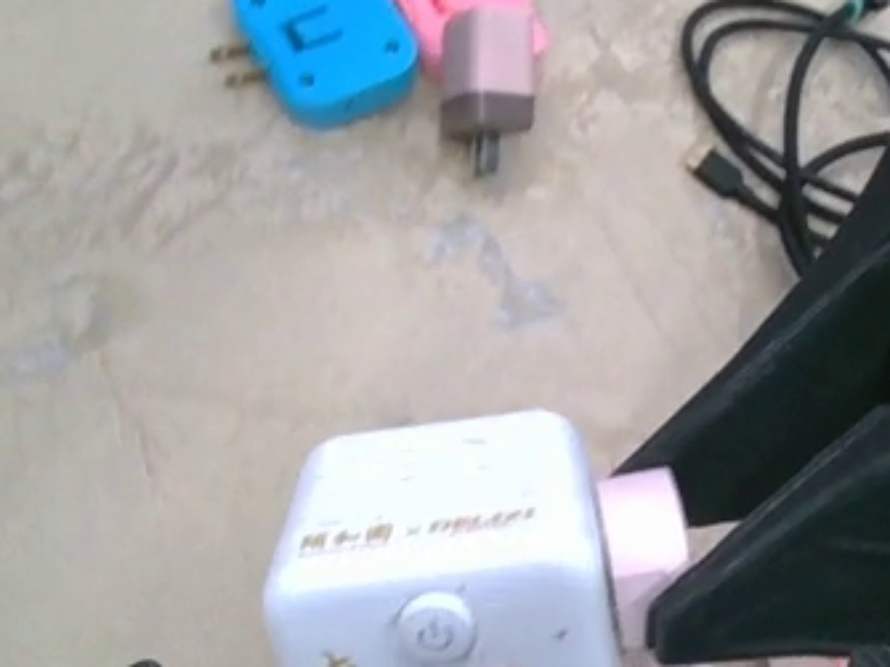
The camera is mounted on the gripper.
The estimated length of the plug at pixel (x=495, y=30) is 0.062 m.
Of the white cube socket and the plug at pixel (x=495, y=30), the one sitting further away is the plug.
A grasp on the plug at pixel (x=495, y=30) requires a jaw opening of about 0.034 m.
